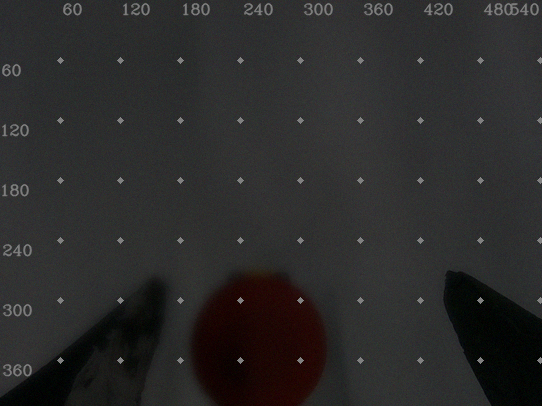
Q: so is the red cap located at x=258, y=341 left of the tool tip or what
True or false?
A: True.
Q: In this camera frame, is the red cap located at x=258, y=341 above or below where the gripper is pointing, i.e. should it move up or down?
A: down
